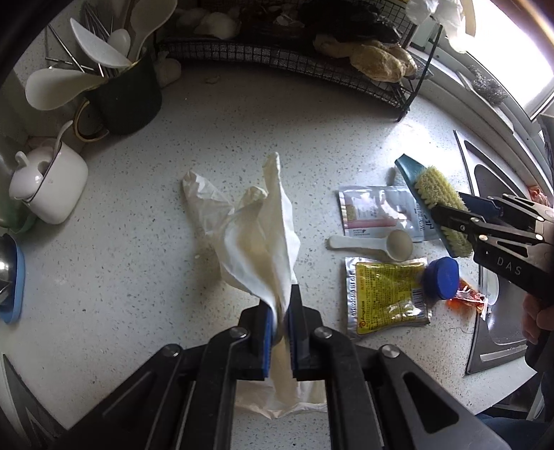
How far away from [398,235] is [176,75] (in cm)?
33.9

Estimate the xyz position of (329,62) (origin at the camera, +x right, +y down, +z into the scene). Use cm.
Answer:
(6.5, -20.8, 21.6)

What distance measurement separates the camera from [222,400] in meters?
0.042

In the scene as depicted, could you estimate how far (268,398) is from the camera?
0.124 m

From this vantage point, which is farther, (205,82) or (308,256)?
(205,82)

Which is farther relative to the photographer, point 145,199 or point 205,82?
point 205,82

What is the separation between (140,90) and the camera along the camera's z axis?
16.7cm

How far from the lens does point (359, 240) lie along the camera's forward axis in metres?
0.181

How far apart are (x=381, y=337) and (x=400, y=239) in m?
0.089

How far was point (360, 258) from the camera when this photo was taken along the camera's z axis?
174 millimetres

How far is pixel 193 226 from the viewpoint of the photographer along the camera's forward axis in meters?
0.174

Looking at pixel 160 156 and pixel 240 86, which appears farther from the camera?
pixel 240 86

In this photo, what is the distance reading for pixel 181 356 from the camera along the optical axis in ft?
0.200

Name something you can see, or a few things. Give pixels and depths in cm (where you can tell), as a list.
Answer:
- black wire rack (294,53)
- dark utensil cup (126,90): 15.1 cm
- white sugar pot (48,182)
- yellow sachet (386,293): 16.3 cm
- white spoon (376,243): 18.1 cm
- red sauce packet (468,297)

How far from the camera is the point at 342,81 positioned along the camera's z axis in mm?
231

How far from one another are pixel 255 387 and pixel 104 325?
5.65 inches

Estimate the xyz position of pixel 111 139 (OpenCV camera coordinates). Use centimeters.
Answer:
(-20.6, -10.9, 19.8)

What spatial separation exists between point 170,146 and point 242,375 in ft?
0.711
